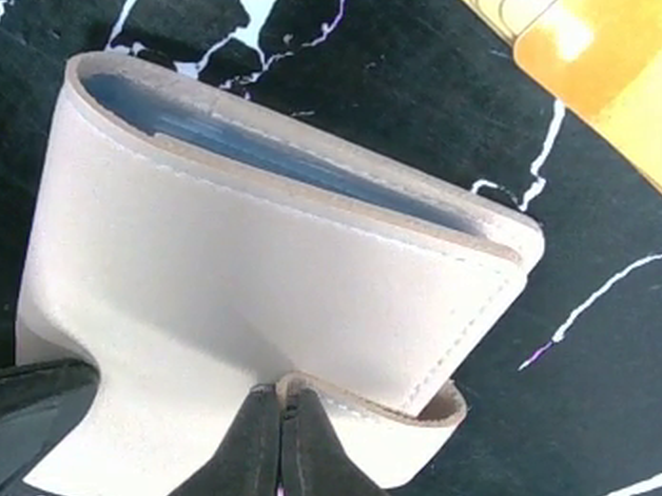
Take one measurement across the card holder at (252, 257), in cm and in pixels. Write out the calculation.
Physical size ~ 8.5 cm
Edges: (28, 250), (461, 417)
Size in pixels = sqrt((461 - 28)**2 + (417 - 250)**2) = 464 px
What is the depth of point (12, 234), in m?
0.154
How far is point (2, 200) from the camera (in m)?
0.148
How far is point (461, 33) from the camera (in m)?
0.115
